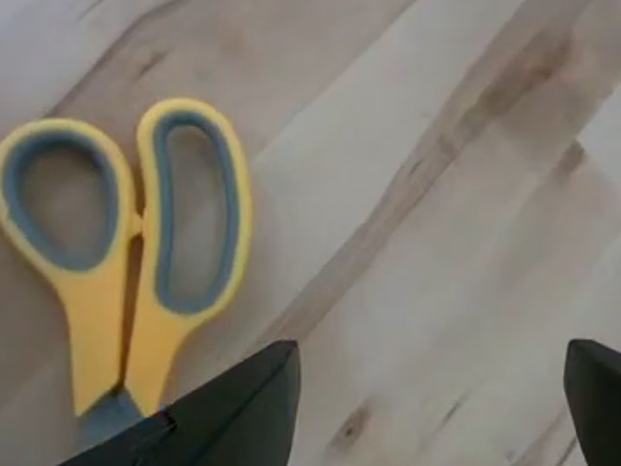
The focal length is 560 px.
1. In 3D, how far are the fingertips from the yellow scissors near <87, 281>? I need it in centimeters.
around 11.6 cm
